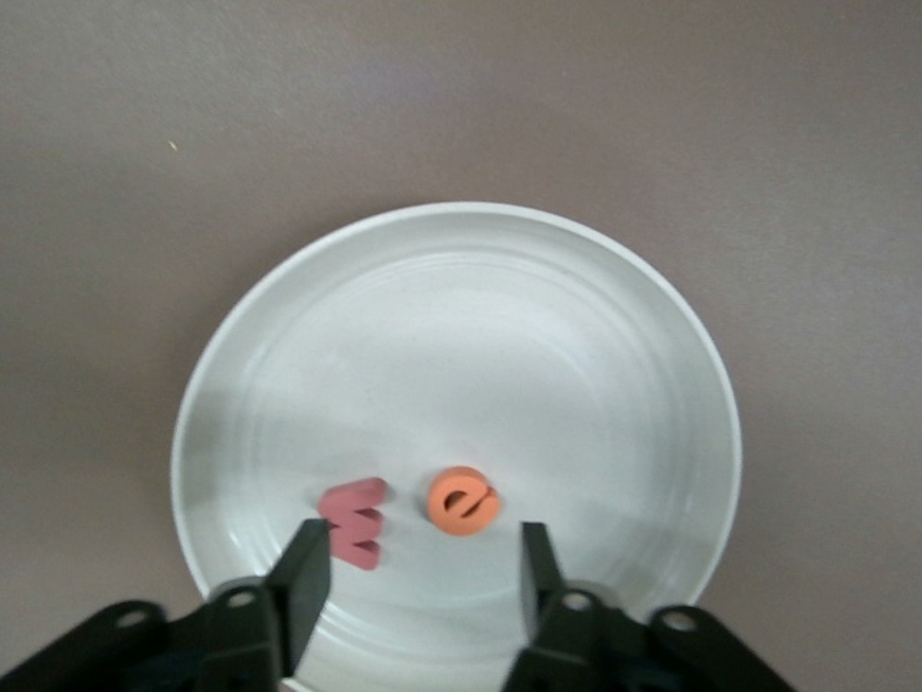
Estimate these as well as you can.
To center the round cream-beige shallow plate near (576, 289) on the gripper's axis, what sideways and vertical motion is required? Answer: Right by 5.0 centimeters and up by 7.6 centimeters
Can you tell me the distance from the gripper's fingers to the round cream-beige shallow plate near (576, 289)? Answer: Around 9.9 centimeters
